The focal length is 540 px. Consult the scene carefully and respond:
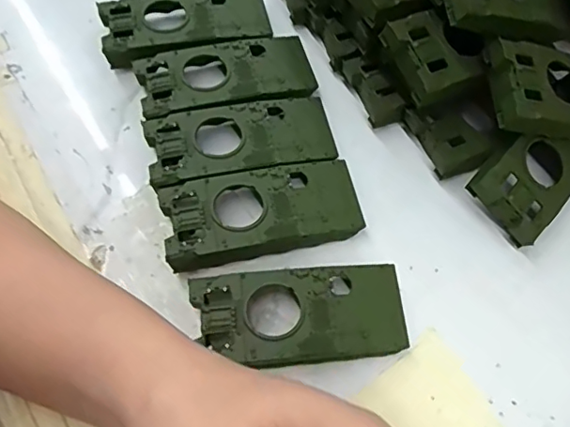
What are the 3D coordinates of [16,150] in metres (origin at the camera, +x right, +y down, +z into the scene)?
(-0.156, -0.036, 0.332)

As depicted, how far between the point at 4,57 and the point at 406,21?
25.6 cm

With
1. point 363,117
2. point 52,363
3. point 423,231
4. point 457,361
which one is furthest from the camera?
point 363,117

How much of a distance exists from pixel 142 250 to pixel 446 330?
169mm

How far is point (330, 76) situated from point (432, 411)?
21.1 centimetres

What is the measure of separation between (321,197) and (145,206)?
0.329ft

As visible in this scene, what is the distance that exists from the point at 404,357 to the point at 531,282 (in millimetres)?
84

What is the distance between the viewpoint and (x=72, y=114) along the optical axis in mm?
345

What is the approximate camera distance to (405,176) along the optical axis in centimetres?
31.5

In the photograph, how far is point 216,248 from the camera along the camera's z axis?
0.914ft

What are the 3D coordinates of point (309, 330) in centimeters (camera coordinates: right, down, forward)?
(1.2, 5.7, 25.9)

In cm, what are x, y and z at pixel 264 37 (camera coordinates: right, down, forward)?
(-1.3, -11.4, 35.6)

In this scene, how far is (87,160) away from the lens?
12.96 inches

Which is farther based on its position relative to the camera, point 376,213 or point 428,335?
point 376,213

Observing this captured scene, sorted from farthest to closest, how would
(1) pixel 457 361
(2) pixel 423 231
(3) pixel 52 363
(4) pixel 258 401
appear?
(2) pixel 423 231
(1) pixel 457 361
(3) pixel 52 363
(4) pixel 258 401

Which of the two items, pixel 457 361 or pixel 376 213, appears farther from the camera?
pixel 376 213

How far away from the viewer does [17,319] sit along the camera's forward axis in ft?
0.710

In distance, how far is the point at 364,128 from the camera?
1.076 ft

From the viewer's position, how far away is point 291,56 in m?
0.349

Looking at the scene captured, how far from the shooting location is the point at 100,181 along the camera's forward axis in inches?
12.72

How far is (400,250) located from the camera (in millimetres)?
296

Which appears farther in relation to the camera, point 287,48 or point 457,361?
point 287,48

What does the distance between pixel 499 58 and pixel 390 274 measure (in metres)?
0.126
